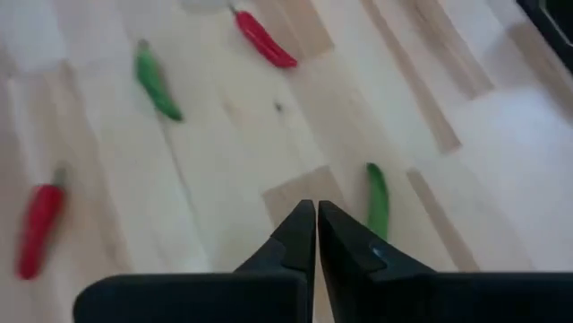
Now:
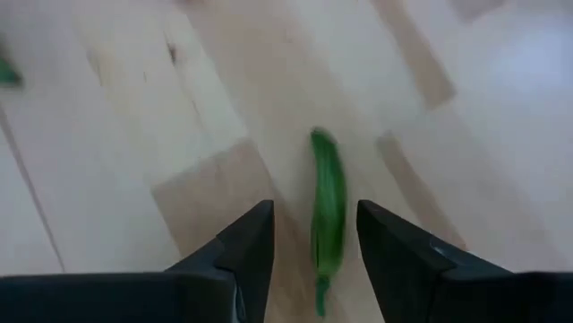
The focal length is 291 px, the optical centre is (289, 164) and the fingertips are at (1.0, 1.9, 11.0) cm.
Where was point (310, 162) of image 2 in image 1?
[365, 183]
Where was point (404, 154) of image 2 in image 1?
[426, 182]
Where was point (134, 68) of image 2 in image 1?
[253, 116]
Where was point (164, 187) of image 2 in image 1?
[269, 192]
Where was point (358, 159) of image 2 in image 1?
[395, 183]
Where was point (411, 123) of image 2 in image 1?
[431, 162]
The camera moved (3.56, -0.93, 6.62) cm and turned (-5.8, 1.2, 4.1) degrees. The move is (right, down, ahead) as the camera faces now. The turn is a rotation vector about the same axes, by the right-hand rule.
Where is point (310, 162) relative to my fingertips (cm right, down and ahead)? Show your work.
Match in image 1: (365, 183)
Lens distortion: small
With the camera's turn undone = (365, 183) rotated by (5.8, -1.2, -4.1) degrees = (359, 148)
Parallax in x = 359 − 310 = 49 px
Pixels from centre = 359 − 289 = 70 px
Depth = (focal length × move right − pixels from centre × move ahead) / parallax = (291 × 3.56 − 70 × 6.62) / 49 = (1035.96 − 463.4) / 49 = 572.56 / 49 = 11.7 cm
Right of the camera = (x − centre x) × depth / focal length = (310 − 289) × 11.7 / 291 = 0.8 cm
Down from the camera = (y − centre y) × depth / focal length = (162 − 164) × 11.7 / 291 = -0.1 cm
From the fingertips = (right, down, depth) − fingertips = (0.8, -0.1, 11.7) − (1.0, 1.9, 11.0) = (-0.2, -2.0, 0.7) cm
If I closed now, would that point be between the fingertips? maybe
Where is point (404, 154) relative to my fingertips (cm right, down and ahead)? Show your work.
Match in image 1: (426, 182)
Lens distortion: small
With the camera's turn undone = (426, 182) rotated by (5.8, -1.2, -4.1) degrees = (419, 143)
Parallax in x = 419 − 404 = 15 px
Pixels from centre = 419 − 289 = 130 px
Depth = (focal length × move right − pixels from centre × move ahead) / parallax = (291 × 3.56 − 130 × 6.62) / 15 = (1035.96 − 860.6) / 15 = 175.36 / 15 = 11.7 cm
Right of the camera = (x − centre x) × depth / focal length = (404 − 289) × 11.7 / 291 = 4.6 cm
Down from the camera = (y − centre y) × depth / focal length = (154 − 164) × 11.7 / 291 = -0.4 cm
From the fingertips = (right, down, depth) − fingertips = (4.6, -0.4, 11.7) − (1.0, 1.9, 11.0) = (3.6, -2.3, 0.7) cm
If I closed now, would that point be between the fingertips? no
